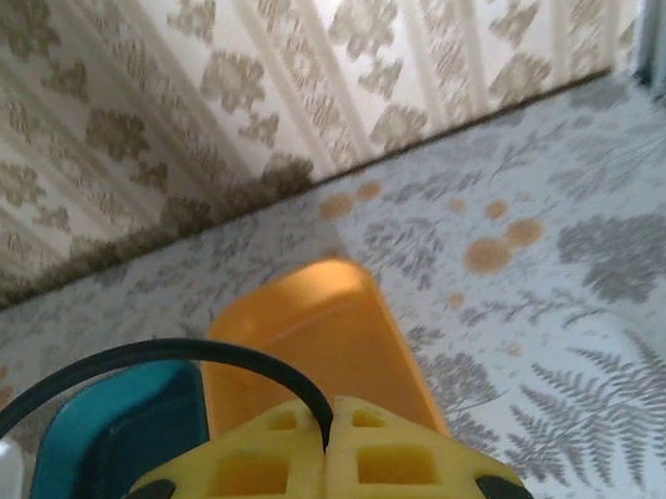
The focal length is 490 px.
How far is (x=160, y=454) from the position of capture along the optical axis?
44.0 centimetres

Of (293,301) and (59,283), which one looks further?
(59,283)

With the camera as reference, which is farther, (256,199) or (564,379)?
(256,199)

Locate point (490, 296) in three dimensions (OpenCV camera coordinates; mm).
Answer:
(136, 40, 427)

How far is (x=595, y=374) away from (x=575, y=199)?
0.17 meters

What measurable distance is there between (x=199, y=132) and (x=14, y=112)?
0.18m

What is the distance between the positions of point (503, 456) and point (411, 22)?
1.276ft

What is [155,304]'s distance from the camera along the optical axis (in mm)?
564

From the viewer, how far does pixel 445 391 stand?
0.39 m

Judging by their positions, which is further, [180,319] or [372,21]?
[180,319]

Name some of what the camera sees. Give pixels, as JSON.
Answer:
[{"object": "separate black cable", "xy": [152, 354]}]

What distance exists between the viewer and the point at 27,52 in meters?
0.43

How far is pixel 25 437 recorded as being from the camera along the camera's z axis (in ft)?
1.69

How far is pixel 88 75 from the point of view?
453mm

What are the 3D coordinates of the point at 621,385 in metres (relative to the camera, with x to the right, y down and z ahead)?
(0.206, 0.097, 0.352)

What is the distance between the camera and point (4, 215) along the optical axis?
0.56 meters

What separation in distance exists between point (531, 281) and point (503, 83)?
0.790 ft

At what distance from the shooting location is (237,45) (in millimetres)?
456
